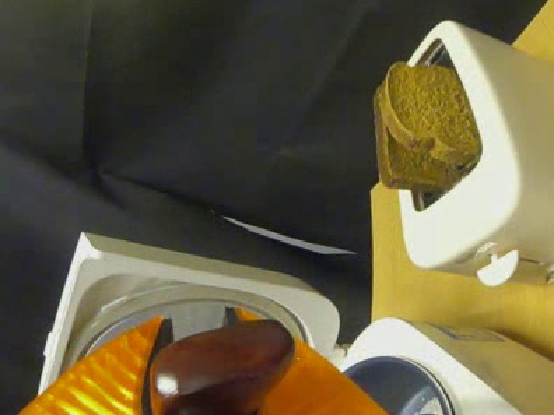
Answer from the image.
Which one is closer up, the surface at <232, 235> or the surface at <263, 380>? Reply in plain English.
The nearer to the camera, of the surface at <232, 235> and the surface at <263, 380>, is the surface at <263, 380>.
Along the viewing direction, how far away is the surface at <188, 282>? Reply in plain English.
The z-distance from the camera to the surface at <188, 282> is 11.1in.
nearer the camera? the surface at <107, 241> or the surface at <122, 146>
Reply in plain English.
Checking the surface at <107, 241> against the surface at <122, 146>, the one with less depth is the surface at <107, 241>.
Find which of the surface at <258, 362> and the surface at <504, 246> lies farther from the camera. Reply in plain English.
In this photo, of the surface at <258, 362> and the surface at <504, 246>, the more distant one is the surface at <504, 246>.
